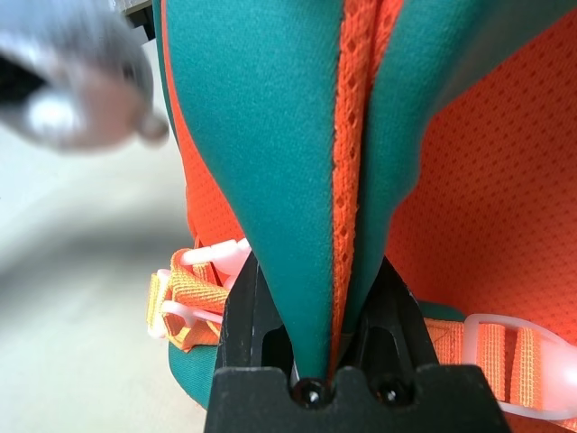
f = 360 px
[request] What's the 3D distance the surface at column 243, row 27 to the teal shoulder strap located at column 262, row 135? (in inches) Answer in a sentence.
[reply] The distance is about 0.8 in.
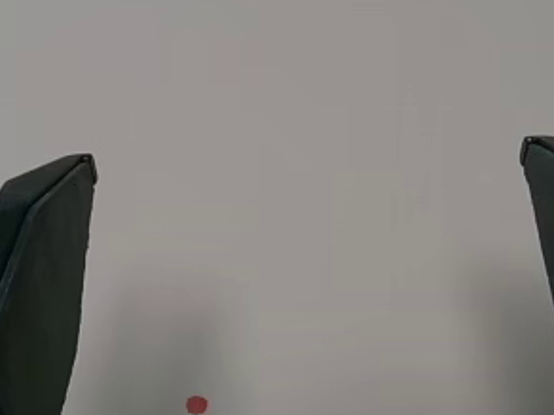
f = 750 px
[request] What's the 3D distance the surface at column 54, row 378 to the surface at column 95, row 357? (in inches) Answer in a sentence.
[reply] The distance is about 2.6 in.
